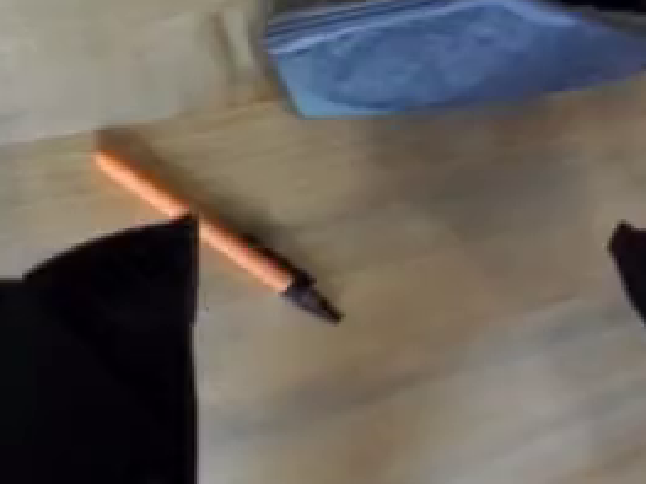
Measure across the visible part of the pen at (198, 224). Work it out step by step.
Real size ≈ 14.5 cm
Opposite edges: (93, 159), (339, 313)
Apparent size = √((339 − 93)² + (313 − 159)²) = 290 px
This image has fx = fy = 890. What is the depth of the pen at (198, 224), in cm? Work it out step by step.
Distance from the camera = focal length × real size / apparent size = 890 × 14.5 / 290 = 44.5 cm
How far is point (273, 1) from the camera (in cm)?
43.7
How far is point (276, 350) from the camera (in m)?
0.440
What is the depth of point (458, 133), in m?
0.480
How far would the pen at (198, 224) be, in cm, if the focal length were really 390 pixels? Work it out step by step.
Distance from the camera = focal length × real size / apparent size = 390 × 14.5 / 290 = 19.5 cm
